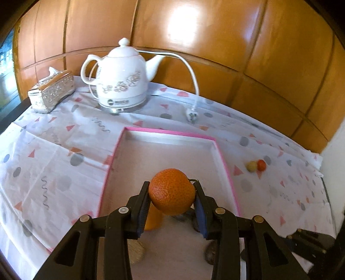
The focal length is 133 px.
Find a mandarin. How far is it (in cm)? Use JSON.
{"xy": [171, 191], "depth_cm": 9.0}
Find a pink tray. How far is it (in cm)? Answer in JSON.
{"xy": [203, 154], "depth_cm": 26.2}
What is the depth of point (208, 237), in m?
0.064
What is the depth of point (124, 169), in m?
0.205
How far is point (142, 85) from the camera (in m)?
0.305
